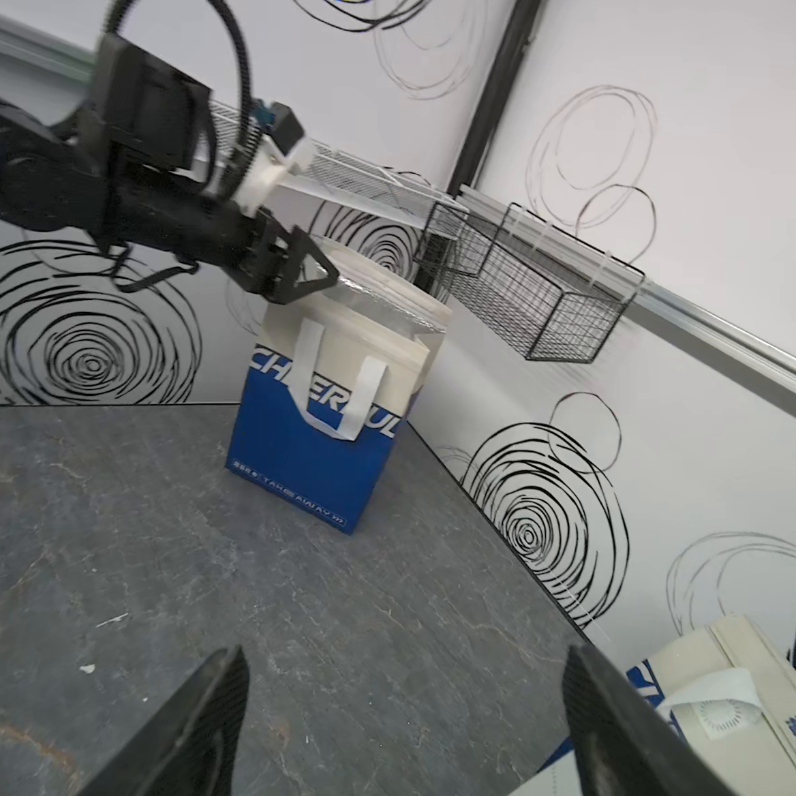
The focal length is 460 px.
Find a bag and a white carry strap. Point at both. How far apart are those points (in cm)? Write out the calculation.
Bag: pixel (345, 350), depth ≈ 53.8 cm
White carry strap: pixel (309, 336), depth ≈ 52.7 cm
Gap across the image ≈ 4.3 cm
Depth gap = 53.8 - 52.7 = 1.1 cm
Straight-line distance = sqrt(gap across the image^2 + depth gap^2) = sqrt(4.3^2 + 1.1^2) = 4.4 cm
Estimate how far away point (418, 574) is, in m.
0.62
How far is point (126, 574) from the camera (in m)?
0.47
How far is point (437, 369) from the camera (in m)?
0.93
